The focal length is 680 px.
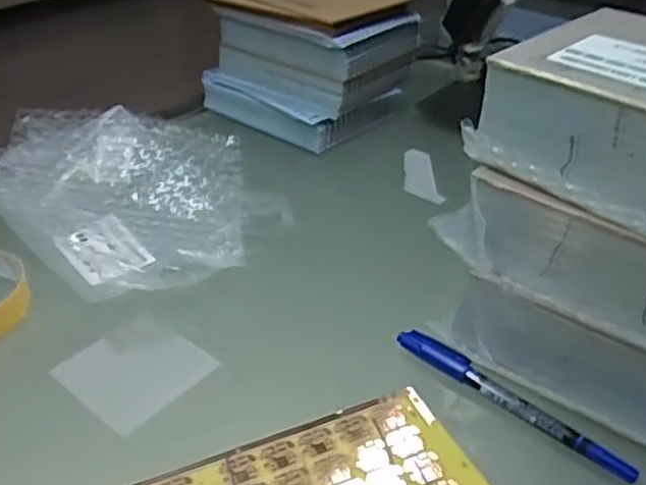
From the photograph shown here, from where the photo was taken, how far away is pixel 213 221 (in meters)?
0.490

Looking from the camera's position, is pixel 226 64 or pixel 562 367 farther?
pixel 226 64

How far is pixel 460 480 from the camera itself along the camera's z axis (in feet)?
1.091

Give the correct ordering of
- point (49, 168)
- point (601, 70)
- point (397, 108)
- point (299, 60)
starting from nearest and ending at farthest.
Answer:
1. point (601, 70)
2. point (49, 168)
3. point (299, 60)
4. point (397, 108)

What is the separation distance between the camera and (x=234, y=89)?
653 millimetres

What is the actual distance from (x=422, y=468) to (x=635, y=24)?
259mm

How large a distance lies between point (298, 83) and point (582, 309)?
0.347 metres

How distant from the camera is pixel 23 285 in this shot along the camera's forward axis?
1.388 ft

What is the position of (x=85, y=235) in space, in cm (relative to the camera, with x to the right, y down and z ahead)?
(-15.3, -0.4, 43.2)

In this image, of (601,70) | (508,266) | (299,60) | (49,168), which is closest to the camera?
(601,70)

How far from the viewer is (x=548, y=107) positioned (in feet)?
1.049

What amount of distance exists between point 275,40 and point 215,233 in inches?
8.45

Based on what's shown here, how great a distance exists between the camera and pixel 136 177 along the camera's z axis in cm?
50.1

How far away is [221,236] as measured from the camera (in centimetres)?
47.4

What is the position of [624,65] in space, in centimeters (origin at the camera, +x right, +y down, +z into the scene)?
(14.0, -8.3, 32.3)

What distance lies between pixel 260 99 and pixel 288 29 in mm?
78

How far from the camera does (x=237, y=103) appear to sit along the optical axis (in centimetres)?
65.5

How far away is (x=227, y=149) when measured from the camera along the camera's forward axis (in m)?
0.546

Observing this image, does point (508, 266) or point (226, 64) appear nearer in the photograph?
point (508, 266)

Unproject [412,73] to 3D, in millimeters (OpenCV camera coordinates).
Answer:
(87, -164, 665)

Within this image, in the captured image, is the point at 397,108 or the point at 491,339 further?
the point at 397,108

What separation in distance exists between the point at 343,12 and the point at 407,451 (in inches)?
14.49

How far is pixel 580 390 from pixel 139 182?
326 mm
